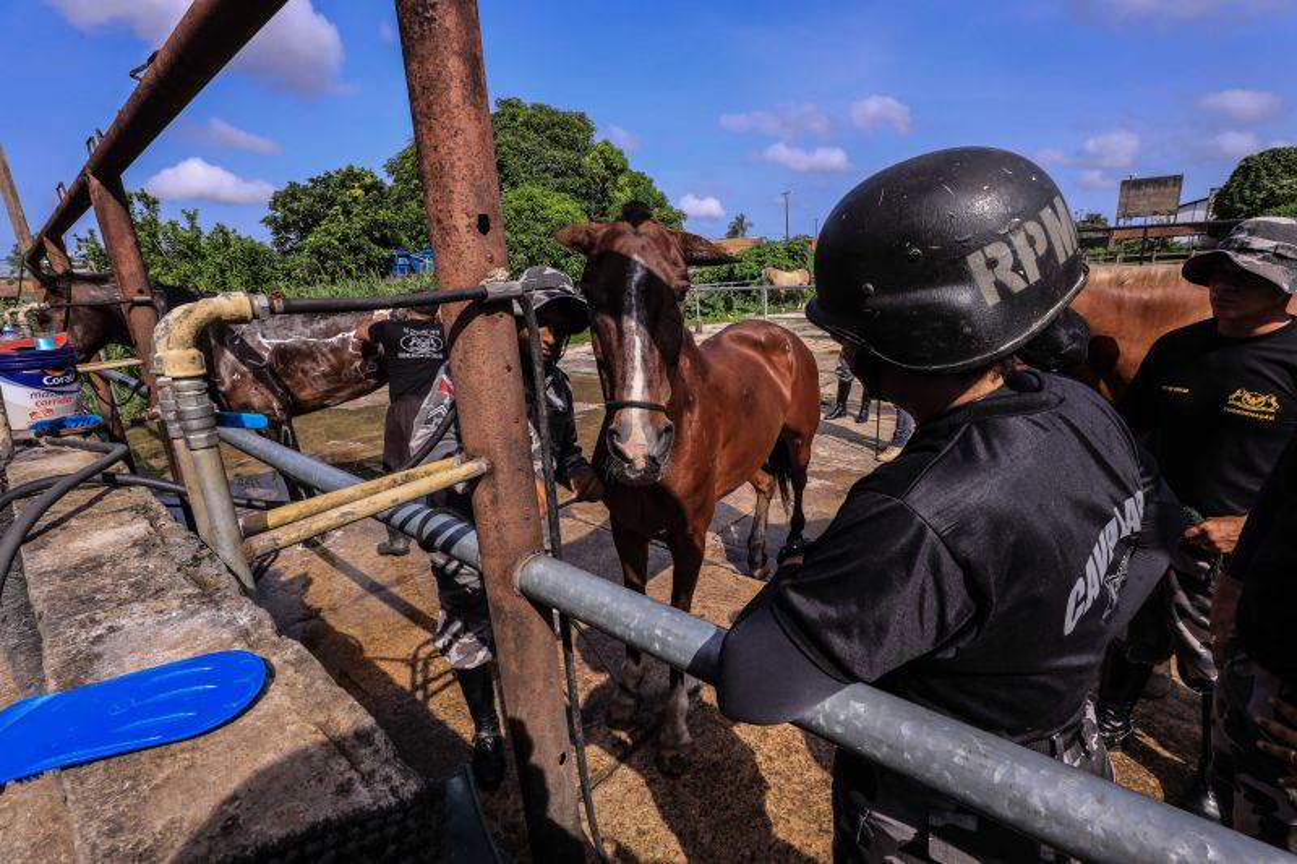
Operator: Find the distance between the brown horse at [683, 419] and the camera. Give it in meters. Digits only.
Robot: 2.73
